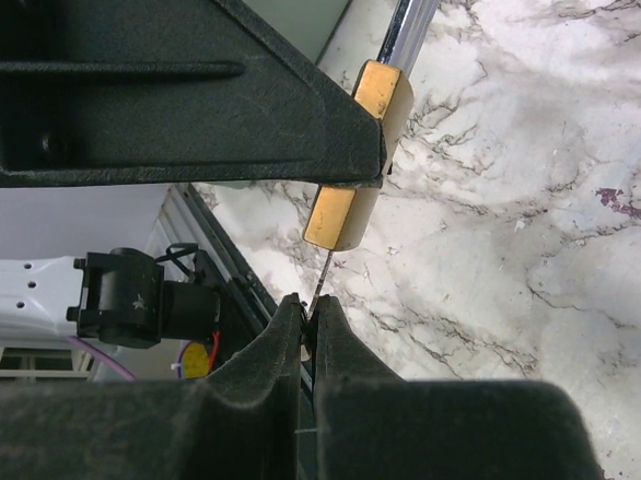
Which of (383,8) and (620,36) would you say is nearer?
(620,36)

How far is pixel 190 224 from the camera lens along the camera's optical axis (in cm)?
61.2

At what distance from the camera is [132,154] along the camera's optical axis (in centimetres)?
9.8

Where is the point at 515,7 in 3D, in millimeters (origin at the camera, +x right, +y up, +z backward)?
(128, 153, -278)

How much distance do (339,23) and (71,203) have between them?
476mm

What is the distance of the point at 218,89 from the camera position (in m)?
0.095

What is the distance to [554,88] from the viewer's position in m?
0.247

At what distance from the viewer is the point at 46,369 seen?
7.589 ft

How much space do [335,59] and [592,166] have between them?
0.277m

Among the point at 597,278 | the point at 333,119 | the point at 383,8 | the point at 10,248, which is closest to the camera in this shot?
the point at 333,119

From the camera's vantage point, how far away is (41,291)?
0.371m

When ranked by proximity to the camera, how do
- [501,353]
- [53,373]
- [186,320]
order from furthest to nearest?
[53,373], [186,320], [501,353]

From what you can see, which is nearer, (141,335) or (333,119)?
(333,119)

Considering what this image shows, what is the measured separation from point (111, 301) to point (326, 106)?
0.363 metres

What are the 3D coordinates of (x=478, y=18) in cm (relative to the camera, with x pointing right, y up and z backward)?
(11.2, 15.7, -30.0)

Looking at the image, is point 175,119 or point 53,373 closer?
point 175,119

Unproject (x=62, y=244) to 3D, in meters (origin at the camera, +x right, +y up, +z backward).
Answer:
(-0.397, -0.007, -0.667)

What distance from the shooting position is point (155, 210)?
2.352 ft

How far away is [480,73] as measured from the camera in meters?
0.289

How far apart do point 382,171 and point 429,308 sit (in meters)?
0.205

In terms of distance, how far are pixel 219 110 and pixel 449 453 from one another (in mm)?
84

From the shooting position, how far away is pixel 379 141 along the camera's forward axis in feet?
0.304
